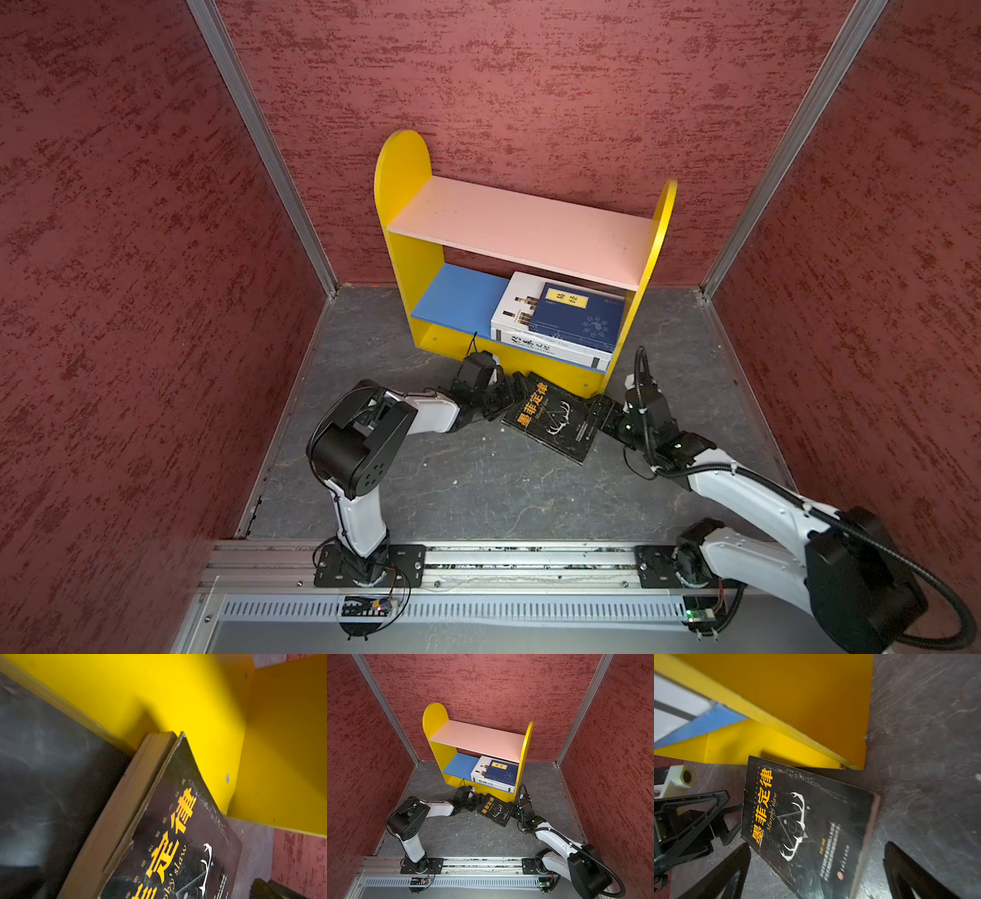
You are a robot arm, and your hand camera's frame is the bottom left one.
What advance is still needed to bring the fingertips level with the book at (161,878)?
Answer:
19 mm
